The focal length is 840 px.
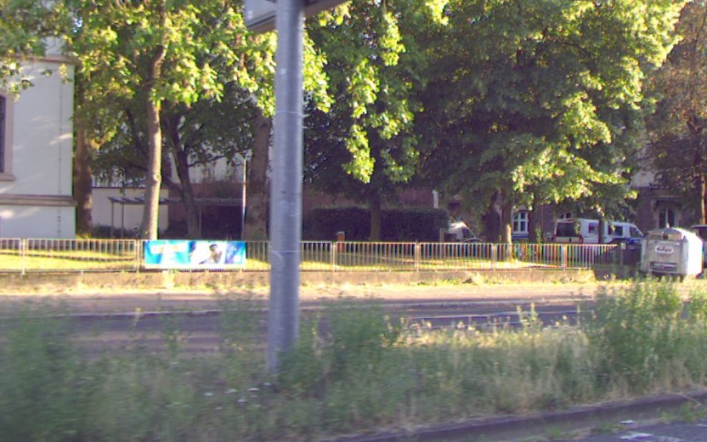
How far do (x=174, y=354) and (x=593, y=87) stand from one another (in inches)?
911

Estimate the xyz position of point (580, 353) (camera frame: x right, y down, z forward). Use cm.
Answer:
(193, 108, 713)

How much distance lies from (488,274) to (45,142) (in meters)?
13.3

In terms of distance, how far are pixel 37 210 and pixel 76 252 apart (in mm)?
4003

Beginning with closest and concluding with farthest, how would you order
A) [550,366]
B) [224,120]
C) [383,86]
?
[550,366], [383,86], [224,120]

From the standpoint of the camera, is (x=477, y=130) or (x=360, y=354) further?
(x=477, y=130)

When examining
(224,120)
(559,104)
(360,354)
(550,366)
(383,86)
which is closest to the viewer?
(360,354)

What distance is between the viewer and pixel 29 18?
1866 cm

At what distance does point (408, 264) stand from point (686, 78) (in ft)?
106

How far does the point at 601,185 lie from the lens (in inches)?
1036

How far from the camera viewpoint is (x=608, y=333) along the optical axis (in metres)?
6.71

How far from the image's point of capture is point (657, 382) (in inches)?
269

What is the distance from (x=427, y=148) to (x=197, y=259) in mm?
10171

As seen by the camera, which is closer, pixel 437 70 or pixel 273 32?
pixel 273 32

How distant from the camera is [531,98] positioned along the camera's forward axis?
25.6 m

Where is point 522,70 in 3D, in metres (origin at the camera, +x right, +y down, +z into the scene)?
(5.25, -4.47, 26.01)

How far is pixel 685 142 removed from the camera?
48.6 metres

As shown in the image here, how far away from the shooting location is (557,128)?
25384mm

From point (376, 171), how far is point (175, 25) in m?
12.4

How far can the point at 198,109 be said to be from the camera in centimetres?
2487

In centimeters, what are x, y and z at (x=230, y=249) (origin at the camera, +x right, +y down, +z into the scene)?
(-305, 69, 2071)

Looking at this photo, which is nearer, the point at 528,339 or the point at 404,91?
the point at 528,339

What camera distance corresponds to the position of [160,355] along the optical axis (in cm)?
719
